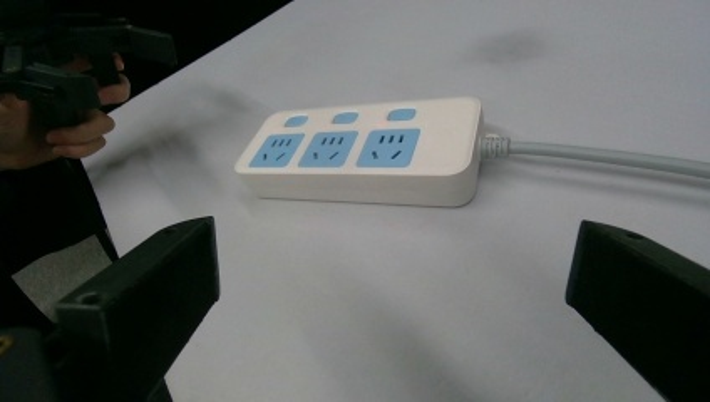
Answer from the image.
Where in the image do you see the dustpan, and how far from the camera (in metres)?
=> Not in frame
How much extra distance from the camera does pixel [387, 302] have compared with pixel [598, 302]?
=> 0.107 metres
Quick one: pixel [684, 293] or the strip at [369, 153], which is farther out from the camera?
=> The strip at [369, 153]
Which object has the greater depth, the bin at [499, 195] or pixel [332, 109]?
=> No bin visible
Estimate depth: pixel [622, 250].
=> 0.075 metres
